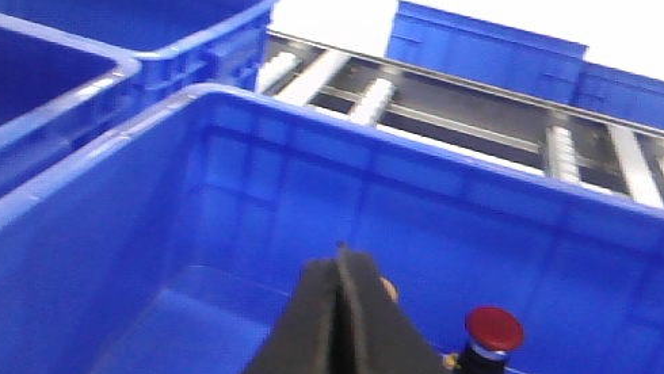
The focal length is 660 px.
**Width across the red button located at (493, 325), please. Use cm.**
About 3.5 centimetres.

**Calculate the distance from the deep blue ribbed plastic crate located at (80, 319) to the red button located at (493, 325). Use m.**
It comes to 0.250 metres.

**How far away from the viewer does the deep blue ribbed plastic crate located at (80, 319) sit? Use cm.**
That's 38.2 centimetres.

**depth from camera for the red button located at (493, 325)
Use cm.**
42.2 centimetres, roughly.

